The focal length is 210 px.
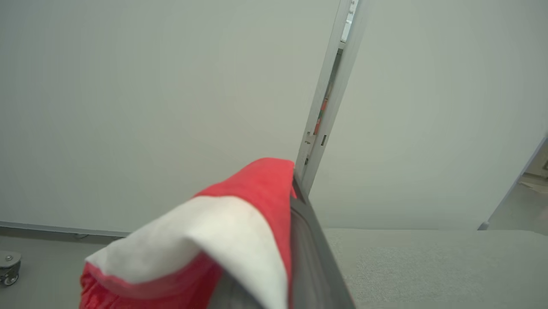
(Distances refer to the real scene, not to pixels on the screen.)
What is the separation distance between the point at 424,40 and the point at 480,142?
0.485 m

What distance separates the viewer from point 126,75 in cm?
49.2

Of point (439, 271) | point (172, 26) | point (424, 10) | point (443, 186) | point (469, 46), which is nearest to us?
point (439, 271)

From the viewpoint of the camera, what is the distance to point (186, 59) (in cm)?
50.2

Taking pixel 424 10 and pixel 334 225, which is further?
pixel 334 225

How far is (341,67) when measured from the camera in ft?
1.889

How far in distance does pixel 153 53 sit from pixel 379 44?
583mm

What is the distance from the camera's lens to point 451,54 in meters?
0.610

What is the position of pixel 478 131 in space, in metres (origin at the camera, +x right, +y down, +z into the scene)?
(0.754, -0.079, 0.743)

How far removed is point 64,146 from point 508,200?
1.732m

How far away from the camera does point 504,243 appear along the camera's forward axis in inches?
20.89

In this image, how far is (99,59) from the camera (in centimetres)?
46.7

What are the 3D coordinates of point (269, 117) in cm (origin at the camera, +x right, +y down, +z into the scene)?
(-1.0, -10.2, 60.1)

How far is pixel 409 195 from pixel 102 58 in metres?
1.058

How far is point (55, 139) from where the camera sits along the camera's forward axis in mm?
518

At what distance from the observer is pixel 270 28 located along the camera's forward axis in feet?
1.654

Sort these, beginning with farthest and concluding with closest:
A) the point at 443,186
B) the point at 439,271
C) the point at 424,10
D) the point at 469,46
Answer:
1. the point at 443,186
2. the point at 469,46
3. the point at 424,10
4. the point at 439,271

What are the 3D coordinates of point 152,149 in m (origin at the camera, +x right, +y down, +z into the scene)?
(-0.335, -0.011, 0.574)

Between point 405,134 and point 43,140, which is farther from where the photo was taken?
point 405,134

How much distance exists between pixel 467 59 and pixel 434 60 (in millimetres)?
125

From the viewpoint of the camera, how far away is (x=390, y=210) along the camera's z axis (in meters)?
0.819

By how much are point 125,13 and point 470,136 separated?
1.115 metres

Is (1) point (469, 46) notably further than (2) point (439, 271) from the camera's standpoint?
Yes
